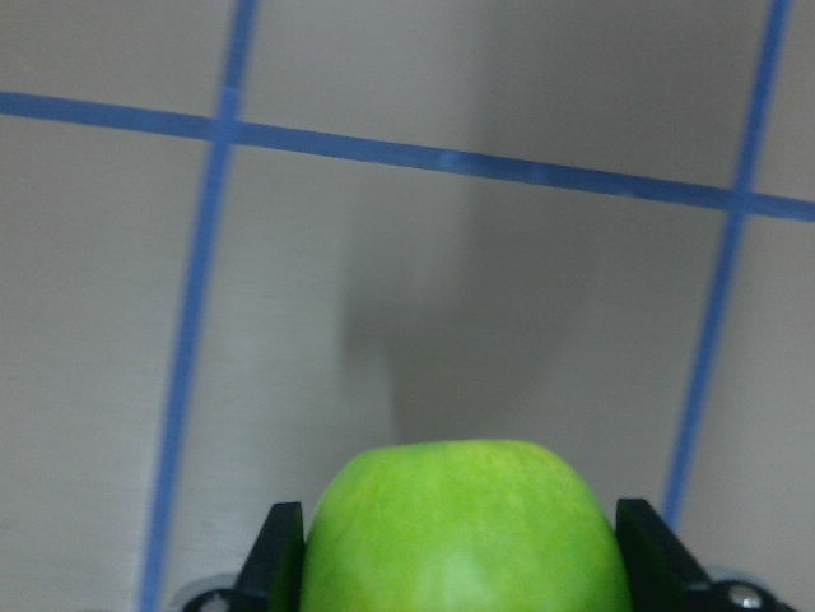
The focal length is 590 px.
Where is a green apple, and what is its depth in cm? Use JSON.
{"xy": [465, 525], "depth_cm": 14.1}
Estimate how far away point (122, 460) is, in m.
0.256
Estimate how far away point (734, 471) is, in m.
0.276
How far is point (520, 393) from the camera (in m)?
0.265
